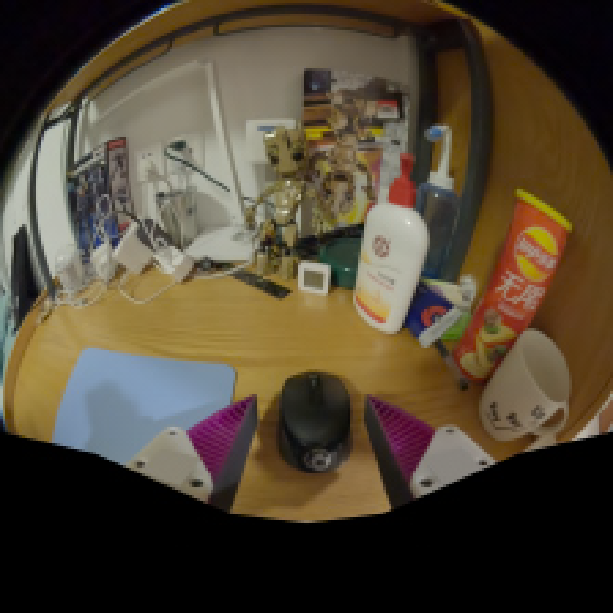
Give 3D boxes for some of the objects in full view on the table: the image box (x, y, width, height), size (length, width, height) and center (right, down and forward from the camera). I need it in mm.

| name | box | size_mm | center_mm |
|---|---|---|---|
| black computer mouse | [279, 372, 71, 101] | [87, 54, 41] | [7, 94, 178] |

